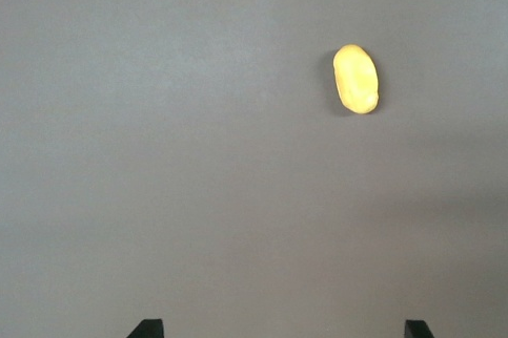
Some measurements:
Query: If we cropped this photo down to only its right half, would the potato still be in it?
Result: yes
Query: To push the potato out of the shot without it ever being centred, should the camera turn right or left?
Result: left
